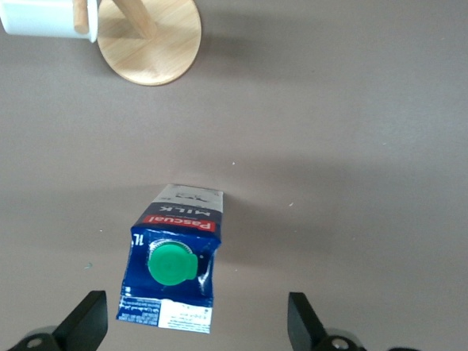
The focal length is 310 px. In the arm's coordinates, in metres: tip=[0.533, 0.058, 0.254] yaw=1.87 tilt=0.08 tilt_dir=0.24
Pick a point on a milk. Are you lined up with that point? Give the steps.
Milk: at (173, 266)
Where the gripper would land: (203, 262)
Error right in the image ≈ -0.022 m
Error up in the image ≈ 0.000 m
Image right, in the arm's axes = (cos(yaw), sin(yaw)) = (cos(1.87), sin(1.87)) = (-0.295, 0.956)
Image up, in the arm's axes = (-sin(yaw), cos(yaw)) = (-0.956, -0.295)
Move = error right · image right + error up · image up = -0.022 · (-0.295, 0.956) + 0.000 · (-0.956, -0.295) = (0.006, -0.021) m
Target = tip + move = (0.533, 0.058) + (0.006, -0.021) = (0.539, 0.037) m
Length of the move = √(0.006² + (-0.021)²) = 0.022 m
Lined up (within 0.02 m)? 0.022 ≥ 0.02, so no
